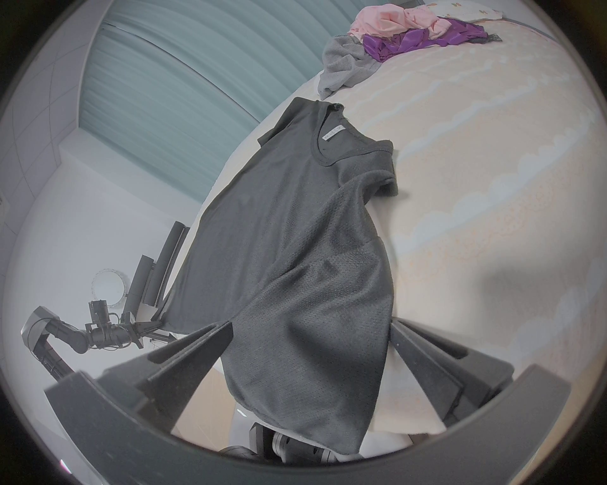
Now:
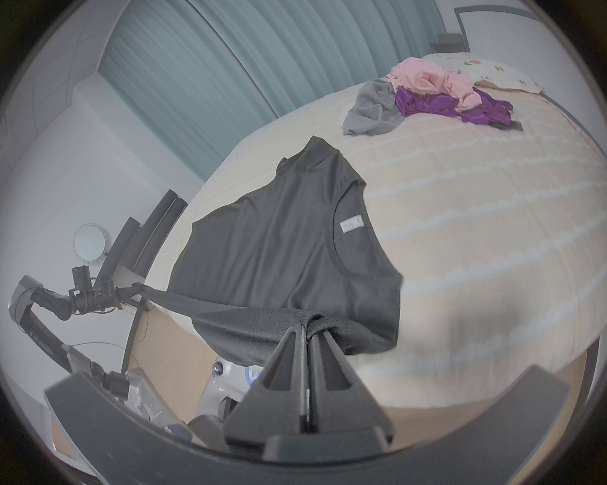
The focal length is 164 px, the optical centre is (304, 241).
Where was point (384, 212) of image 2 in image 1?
[391, 132]
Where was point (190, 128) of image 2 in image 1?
[181, 157]
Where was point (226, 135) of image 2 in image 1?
[217, 155]
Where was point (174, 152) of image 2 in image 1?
[172, 184]
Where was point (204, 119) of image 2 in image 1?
[191, 144]
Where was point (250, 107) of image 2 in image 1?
[232, 121]
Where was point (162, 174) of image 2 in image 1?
[165, 207]
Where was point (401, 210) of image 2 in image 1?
[412, 121]
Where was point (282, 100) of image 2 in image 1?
[260, 105]
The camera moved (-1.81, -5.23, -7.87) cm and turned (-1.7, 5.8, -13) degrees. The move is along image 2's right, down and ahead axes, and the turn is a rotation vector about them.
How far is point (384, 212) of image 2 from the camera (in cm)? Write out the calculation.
Same point in image 1: (391, 132)
Lens distortion: too large to triangulate
Depth ≈ 22.0 cm
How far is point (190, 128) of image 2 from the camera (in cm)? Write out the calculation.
Same point in image 1: (181, 157)
Lens distortion: too large to triangulate
Depth ≈ 154.4 cm
